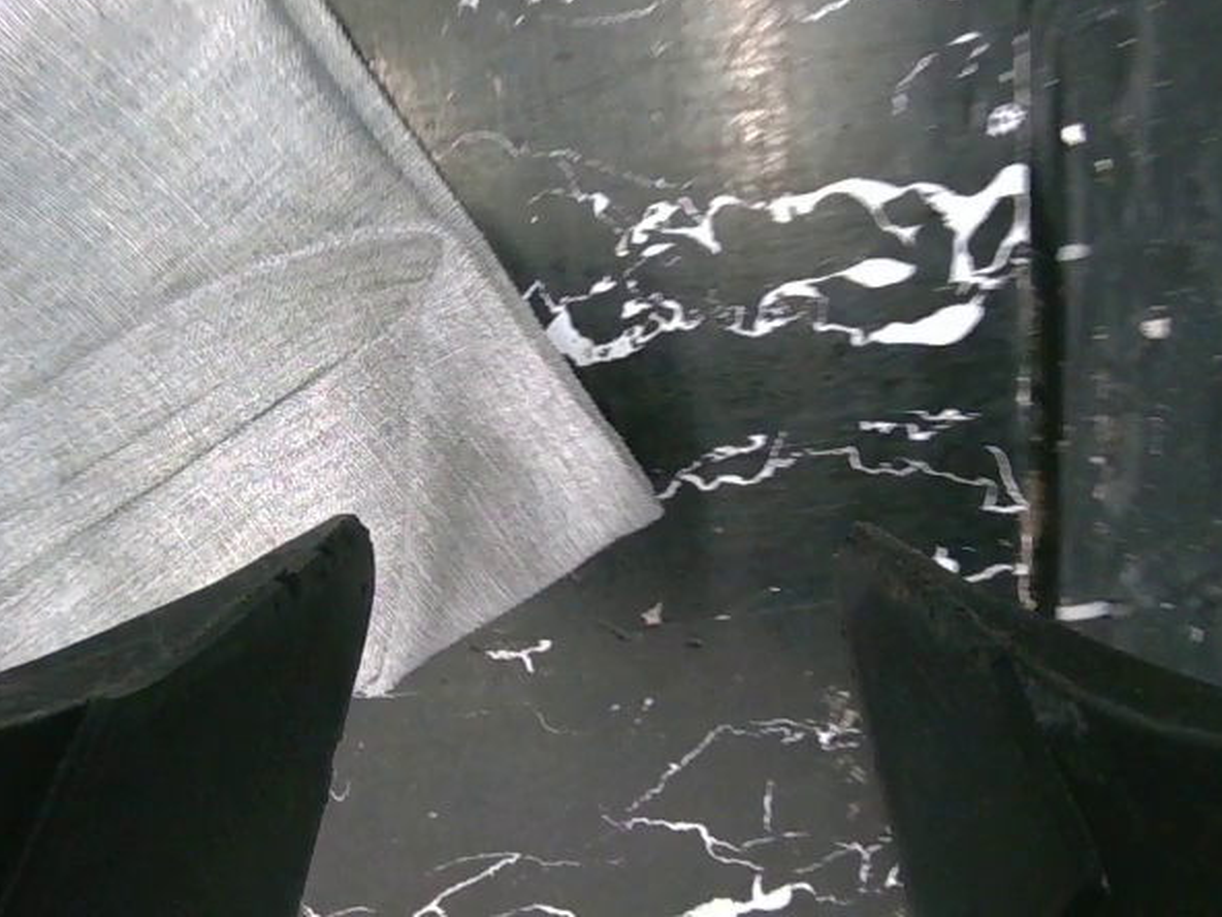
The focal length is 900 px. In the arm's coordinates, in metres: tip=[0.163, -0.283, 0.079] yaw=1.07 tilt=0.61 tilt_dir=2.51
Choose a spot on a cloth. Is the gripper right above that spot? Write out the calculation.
Cloth: pixel (147, 333)
Where the gripper would land: (585, 452)
Gap right in the picture ≈ -0.093 m
Gap up in the picture ≈ 0.026 m
Picture right, in the arm's axes = (cos(yaw), sin(yaw)) = (cos(1.07), sin(1.07)) = (0.480, 0.877)
Picture up, in the arm's axes = (-sin(yaw), cos(yaw)) = (-0.877, 0.480)
Move = gap right × picture right + gap up × picture up = -0.093 × (0.480, 0.877) + 0.026 × (-0.877, 0.480) = (-0.067, -0.069) m
Target = tip + move = (0.163, -0.283) + (-0.067, -0.069) = (0.096, -0.352) m
Distance to move = √((-0.067)² + (-0.069)²) = 0.096 m
Lined up (within 0.02 m)? 0.096 ≥ 0.02, so no
